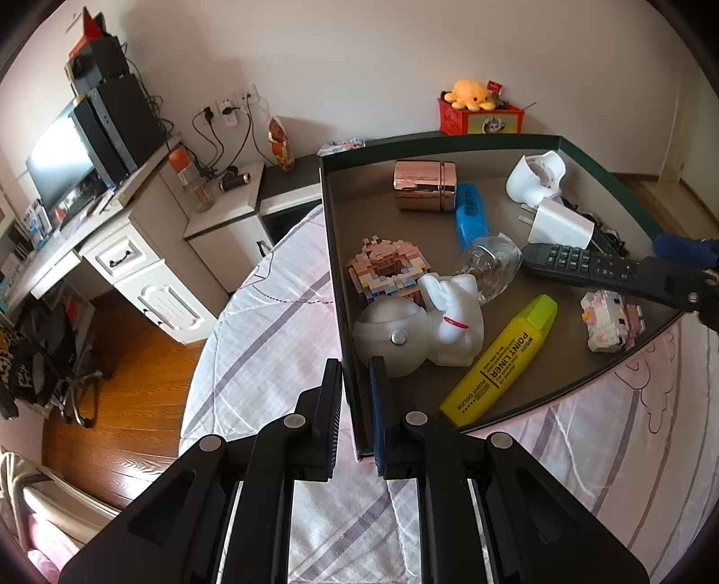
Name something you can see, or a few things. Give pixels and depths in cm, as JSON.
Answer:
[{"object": "box wall", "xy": [348, 359], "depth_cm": 11.4}]

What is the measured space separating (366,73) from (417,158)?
95.8cm

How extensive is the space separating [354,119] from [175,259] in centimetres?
88.3

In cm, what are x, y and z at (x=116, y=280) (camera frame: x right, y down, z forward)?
(-83.5, -5.1, 71.2)

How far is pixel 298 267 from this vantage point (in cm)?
22.7

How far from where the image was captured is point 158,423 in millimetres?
886

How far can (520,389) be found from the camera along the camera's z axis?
0.436 feet

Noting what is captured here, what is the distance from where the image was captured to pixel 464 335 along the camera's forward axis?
0.125 m

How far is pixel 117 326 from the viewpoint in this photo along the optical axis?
4.180 feet

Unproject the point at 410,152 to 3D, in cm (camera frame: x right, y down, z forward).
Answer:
(5.4, -13.1, 22.7)

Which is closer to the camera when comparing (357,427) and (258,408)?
(357,427)

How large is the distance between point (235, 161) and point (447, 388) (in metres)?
1.210

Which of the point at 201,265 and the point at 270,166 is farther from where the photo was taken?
the point at 270,166

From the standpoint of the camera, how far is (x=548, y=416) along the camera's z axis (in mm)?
123

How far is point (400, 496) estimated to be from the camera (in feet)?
0.382

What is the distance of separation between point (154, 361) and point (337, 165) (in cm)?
135.3

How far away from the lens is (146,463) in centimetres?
76.1

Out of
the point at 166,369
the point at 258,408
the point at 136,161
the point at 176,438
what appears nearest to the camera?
the point at 258,408
